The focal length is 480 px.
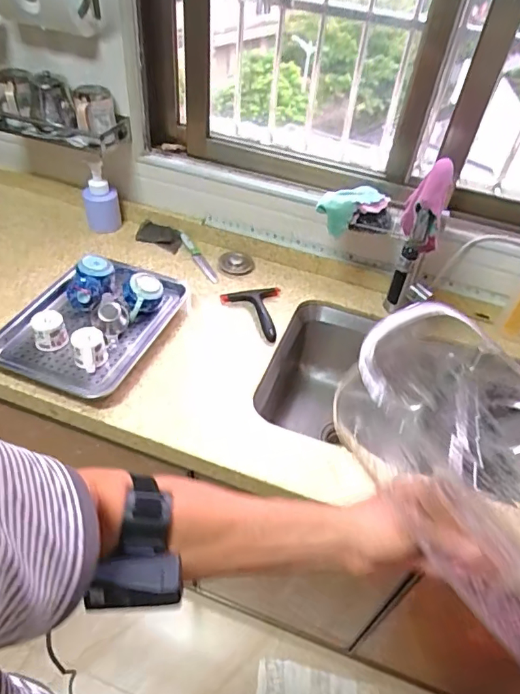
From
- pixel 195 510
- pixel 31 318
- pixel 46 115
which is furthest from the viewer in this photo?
pixel 46 115

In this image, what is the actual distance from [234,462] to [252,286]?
0.451 m

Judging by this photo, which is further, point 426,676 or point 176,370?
point 426,676

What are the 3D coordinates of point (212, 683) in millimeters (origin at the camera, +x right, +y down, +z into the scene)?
(-119, 842, 1182)

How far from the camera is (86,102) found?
1063mm

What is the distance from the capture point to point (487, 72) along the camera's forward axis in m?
0.854

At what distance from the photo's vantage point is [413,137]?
3.313 ft

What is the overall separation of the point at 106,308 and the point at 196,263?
31.1 centimetres

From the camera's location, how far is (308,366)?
1207 mm

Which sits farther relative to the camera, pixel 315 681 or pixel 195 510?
pixel 315 681

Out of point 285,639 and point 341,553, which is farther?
point 285,639

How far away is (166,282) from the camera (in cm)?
106.4

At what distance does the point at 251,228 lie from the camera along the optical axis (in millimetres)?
1179

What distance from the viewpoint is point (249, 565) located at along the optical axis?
1.317 feet

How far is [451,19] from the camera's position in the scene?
2.772 feet

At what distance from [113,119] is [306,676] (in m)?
1.438

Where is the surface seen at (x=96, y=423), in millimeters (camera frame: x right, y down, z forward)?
(-285, 134, 836)

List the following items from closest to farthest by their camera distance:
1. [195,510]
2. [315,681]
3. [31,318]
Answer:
[195,510] → [31,318] → [315,681]

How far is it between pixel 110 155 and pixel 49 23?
0.952 feet

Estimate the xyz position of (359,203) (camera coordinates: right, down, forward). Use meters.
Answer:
(0.192, -0.276, 0.938)

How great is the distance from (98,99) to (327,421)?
2.909 feet

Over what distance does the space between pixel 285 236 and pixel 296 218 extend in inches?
2.54

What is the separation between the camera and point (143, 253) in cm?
119.5
